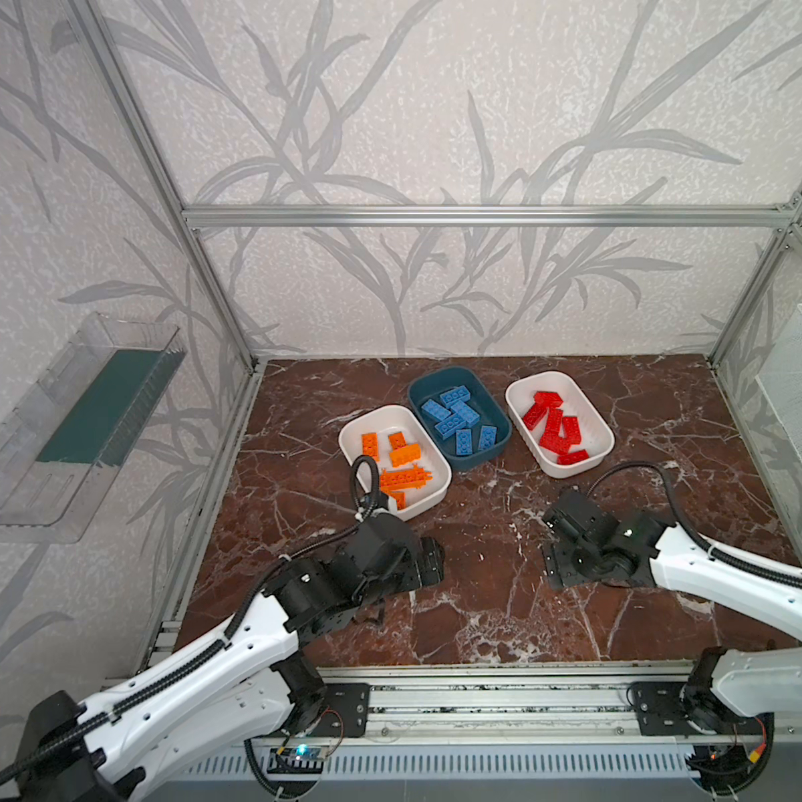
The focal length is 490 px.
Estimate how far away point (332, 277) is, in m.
1.092
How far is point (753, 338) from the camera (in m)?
1.140
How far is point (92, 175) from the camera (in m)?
0.758
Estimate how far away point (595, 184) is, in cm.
93.8
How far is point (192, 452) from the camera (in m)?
1.037
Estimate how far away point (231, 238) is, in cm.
101.3
